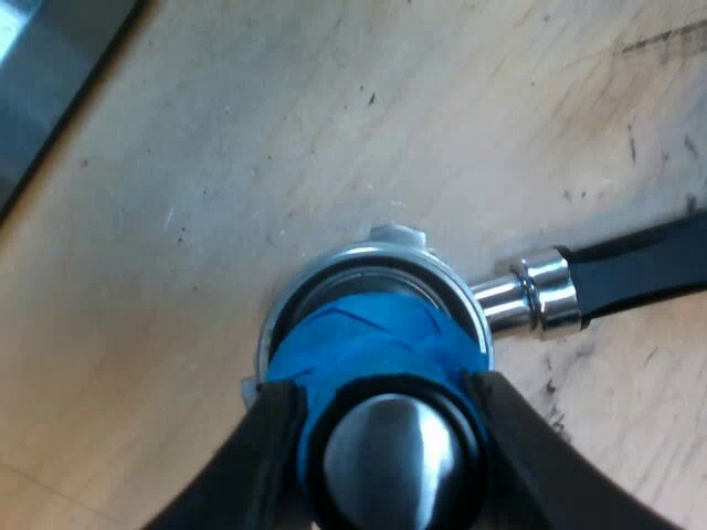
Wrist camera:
sensor-to-surface at (544, 423) distance ... 9.5 cm
sensor-to-surface at (59, 370) distance ... 19.5 cm
sensor-to-surface at (207, 383) distance ... 19.9 cm
sensor-to-surface at (375, 424) distance ... 8.8 cm
sensor-to-surface at (347, 107) distance ... 20.8 cm
